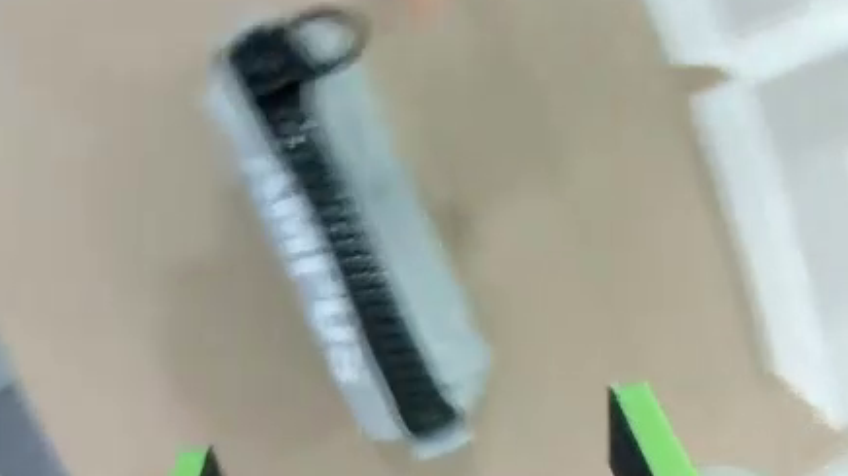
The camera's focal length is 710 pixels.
What's the grey pouch's width? Reply in plain English. Answer: Width-wise, the grey pouch comes in at 3.1 in.
If I'm looking through this camera, how far away is the grey pouch? Reply in plain English. Answer: The grey pouch has a depth from the camera of 11.4 in.
What's the biggest dimension of the grey pouch? Reply in plain English. Answer: In the real world, the longest dimension of the grey pouch is about 8.7 in.
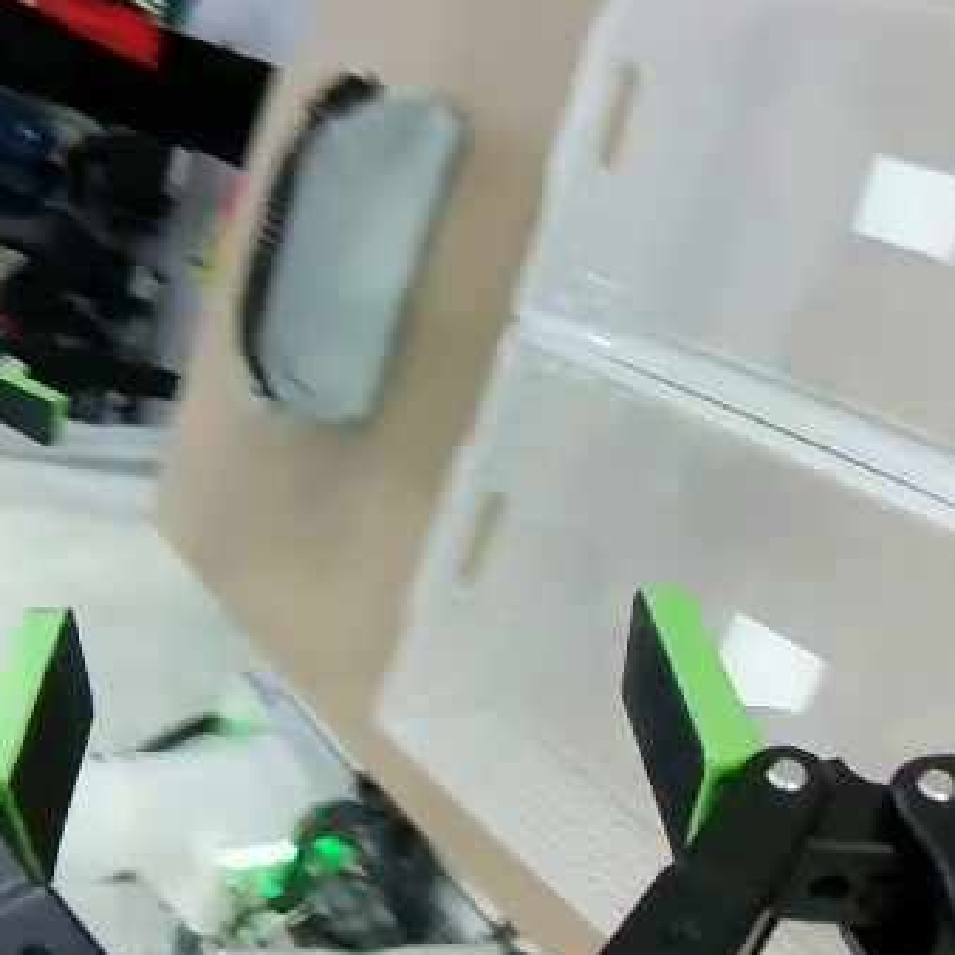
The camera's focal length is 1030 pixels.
If I'm looking through this camera, how far away is the grey pouch? Reply in plain English. Answer: The grey pouch has a depth from the camera of 25.0 in.
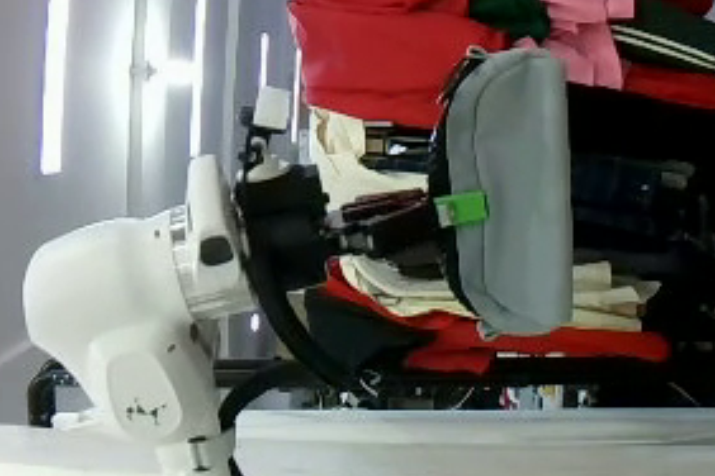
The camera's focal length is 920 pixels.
If I'm looking through this camera, how far away is the grey pouch? Reply in plain English. Answer: The grey pouch has a depth from the camera of 26.5 in.
